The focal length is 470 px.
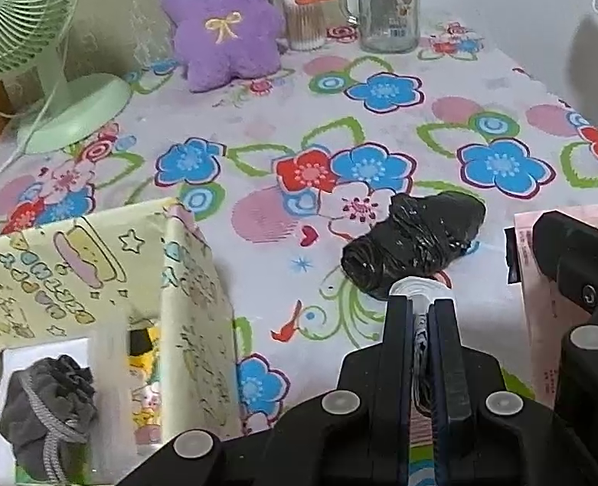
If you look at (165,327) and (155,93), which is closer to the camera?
(165,327)

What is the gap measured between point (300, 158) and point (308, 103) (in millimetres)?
100

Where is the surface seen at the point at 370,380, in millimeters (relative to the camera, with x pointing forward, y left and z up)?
(94, -14, -28)

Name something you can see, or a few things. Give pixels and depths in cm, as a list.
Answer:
- purple plush toy [221, 5]: 50.2 cm
- grey drawstring pouch [45, 406]: 19.0 cm
- yellow cartoon-print box [194, 304]: 21.3 cm

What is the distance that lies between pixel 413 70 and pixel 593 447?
522 millimetres

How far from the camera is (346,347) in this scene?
0.27 metres

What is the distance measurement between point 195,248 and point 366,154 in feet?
0.70

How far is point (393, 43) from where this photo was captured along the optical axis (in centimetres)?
54.1

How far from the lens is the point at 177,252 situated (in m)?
0.21

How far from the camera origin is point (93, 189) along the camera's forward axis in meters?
0.44

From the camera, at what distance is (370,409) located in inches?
3.31

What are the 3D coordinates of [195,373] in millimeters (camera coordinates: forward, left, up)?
(183, 43, -52)

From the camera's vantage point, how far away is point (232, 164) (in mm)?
425

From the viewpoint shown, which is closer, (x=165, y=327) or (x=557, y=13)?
(x=165, y=327)

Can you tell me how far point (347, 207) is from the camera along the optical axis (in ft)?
1.17

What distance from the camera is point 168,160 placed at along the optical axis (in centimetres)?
45.1

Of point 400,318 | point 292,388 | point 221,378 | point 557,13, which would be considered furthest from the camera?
point 557,13

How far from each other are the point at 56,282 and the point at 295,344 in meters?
0.15
